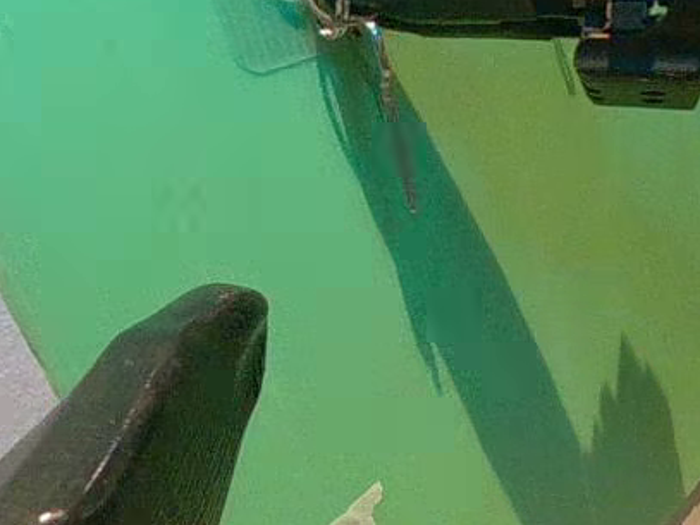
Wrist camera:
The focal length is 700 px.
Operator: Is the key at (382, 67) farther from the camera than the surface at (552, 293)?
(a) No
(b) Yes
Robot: a
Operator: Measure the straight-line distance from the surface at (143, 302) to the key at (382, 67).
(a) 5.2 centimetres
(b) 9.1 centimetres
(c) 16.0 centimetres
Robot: b
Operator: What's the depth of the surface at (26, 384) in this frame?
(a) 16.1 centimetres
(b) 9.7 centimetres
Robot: a
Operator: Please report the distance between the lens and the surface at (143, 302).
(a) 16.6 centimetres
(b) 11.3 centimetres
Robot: a
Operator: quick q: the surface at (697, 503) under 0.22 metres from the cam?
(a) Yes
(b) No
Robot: b
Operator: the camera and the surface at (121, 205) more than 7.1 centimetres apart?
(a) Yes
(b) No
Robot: a
